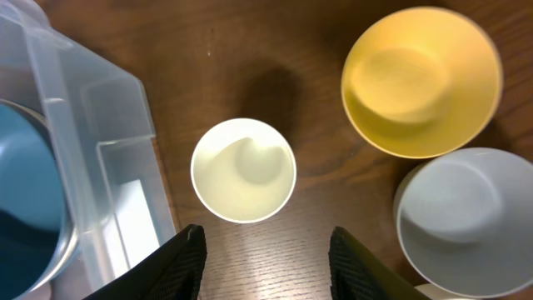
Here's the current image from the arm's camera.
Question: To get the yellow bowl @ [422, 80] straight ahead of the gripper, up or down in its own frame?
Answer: Up.

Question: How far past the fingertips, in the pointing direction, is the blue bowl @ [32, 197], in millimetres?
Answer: About 157 mm.

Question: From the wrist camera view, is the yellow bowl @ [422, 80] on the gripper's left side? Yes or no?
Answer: No.

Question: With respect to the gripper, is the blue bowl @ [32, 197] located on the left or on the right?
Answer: Left.

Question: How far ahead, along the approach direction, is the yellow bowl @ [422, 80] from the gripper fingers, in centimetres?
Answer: About 18.6 cm.

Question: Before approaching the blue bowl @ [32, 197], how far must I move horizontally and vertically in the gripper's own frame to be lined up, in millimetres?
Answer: Left 241 mm and down 89 mm.

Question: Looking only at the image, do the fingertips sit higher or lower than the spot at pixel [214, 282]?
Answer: Higher.

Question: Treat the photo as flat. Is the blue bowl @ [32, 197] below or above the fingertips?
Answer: Above.

